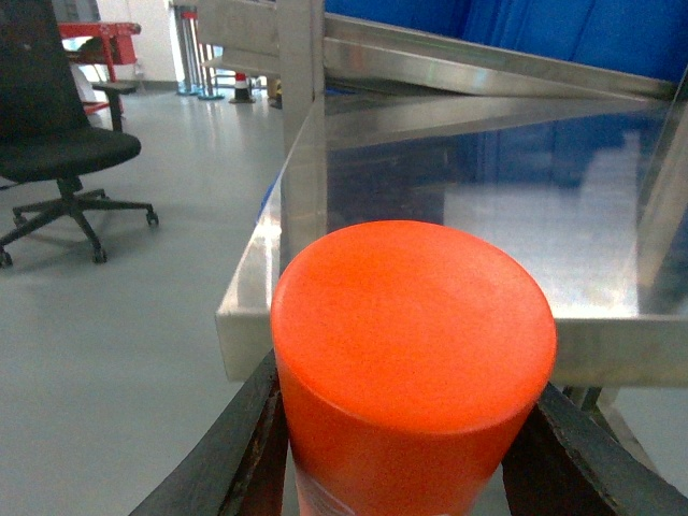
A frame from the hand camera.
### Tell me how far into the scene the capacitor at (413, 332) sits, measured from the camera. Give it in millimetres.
Estimated at 63 millimetres.

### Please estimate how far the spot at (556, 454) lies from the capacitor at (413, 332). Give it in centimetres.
About 3.1 centimetres, straight-line.

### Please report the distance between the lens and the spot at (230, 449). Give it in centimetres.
6.5 centimetres from the camera.

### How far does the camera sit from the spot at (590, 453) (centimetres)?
About 6.4 centimetres.

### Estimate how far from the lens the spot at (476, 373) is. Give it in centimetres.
The depth is 6.1 centimetres.

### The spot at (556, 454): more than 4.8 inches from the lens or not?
no

